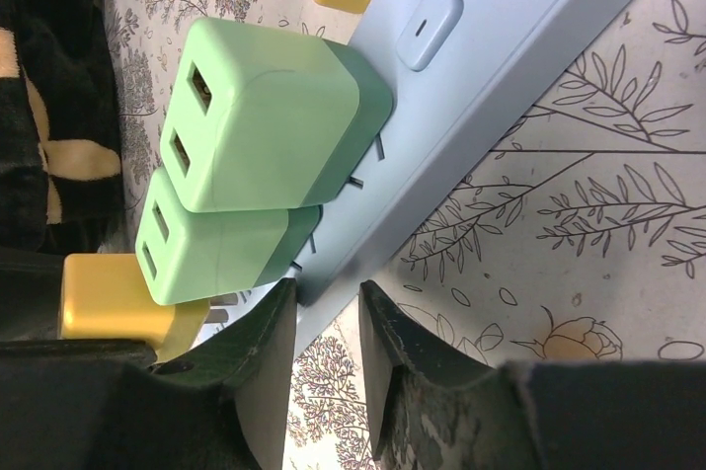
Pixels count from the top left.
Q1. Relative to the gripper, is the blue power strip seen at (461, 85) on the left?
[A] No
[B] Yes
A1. A

